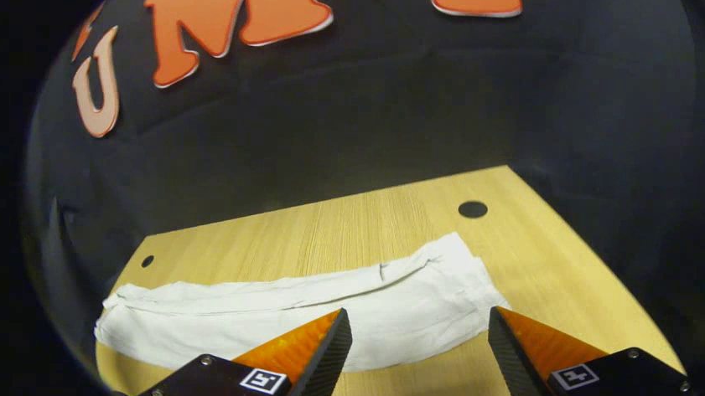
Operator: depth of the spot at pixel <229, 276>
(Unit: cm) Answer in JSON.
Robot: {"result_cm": 42.5}
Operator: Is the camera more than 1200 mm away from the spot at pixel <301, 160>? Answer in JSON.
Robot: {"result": false}
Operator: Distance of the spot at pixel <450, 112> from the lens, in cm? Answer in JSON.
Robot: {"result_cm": 44.1}
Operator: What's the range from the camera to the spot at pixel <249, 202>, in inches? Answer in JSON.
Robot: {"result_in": 22.1}
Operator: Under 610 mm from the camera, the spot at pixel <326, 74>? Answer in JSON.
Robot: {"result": true}
